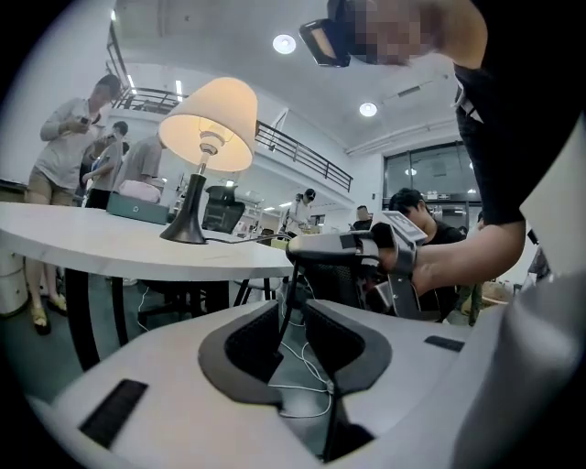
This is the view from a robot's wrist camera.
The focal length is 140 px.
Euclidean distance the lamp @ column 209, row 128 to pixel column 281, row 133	4.05 m
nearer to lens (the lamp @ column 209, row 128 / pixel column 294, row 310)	the lamp @ column 209, row 128
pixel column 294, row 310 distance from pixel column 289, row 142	4.19 m
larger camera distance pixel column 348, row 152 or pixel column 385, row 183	pixel column 348, row 152
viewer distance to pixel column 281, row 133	3.32 m
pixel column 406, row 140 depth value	3.19 m
